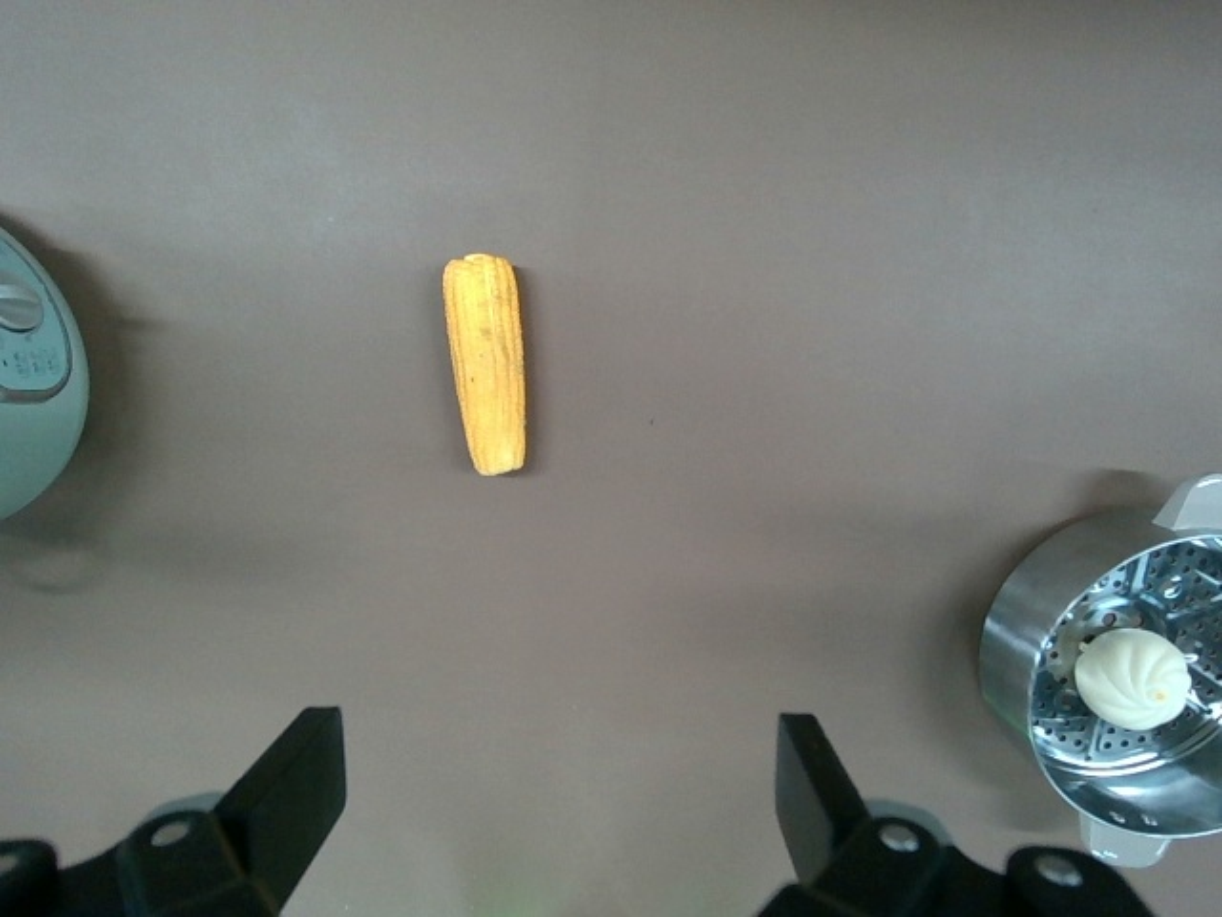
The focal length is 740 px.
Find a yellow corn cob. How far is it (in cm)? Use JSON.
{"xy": [478, 281], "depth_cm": 50.5}
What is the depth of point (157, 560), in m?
0.593
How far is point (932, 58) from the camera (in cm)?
51.7
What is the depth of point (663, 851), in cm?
64.6
